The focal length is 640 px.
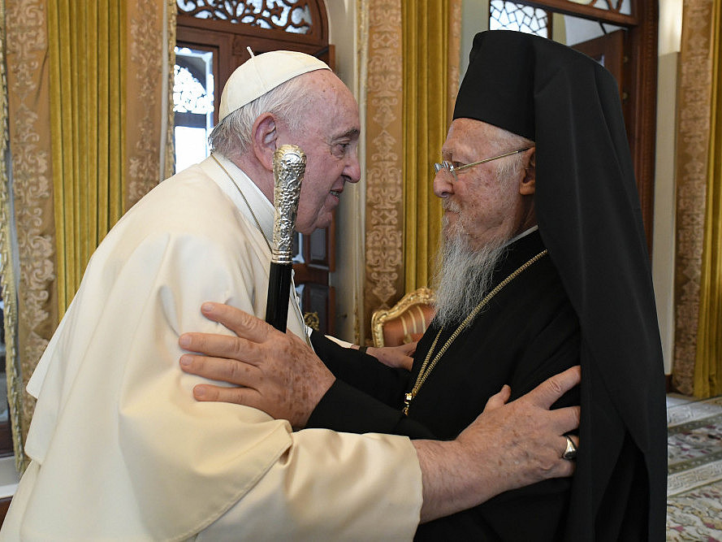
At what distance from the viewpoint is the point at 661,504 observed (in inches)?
54.4

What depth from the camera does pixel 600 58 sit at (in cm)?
645

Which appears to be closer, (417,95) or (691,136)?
(417,95)

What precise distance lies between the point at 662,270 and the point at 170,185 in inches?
237

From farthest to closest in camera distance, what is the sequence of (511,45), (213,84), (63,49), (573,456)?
(213,84) > (63,49) > (511,45) > (573,456)

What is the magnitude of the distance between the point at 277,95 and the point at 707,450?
4.39 meters

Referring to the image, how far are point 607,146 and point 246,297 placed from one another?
2.86 ft

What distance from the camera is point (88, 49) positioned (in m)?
3.53

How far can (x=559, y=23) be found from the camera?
20.0ft

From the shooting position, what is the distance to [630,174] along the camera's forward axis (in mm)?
1508

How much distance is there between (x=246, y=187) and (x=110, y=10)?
8.24 ft

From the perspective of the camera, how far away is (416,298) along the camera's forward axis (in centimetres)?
407

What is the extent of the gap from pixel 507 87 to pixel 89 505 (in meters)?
1.40

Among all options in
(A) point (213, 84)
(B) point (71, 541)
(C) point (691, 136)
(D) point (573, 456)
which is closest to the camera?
(B) point (71, 541)

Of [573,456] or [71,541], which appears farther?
[573,456]

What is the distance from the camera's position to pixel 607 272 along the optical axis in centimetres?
138

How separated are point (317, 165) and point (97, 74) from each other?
93.4 inches

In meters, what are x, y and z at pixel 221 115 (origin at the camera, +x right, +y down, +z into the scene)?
(-0.40, -0.45, 1.86)

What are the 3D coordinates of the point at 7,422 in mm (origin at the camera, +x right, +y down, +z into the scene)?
(-2171, 928, 3939)

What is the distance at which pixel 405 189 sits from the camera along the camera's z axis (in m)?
4.60

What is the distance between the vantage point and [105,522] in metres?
1.12

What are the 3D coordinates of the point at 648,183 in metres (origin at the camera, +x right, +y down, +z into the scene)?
(2.90, -0.88, 6.44)

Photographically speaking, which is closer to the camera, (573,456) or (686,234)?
(573,456)
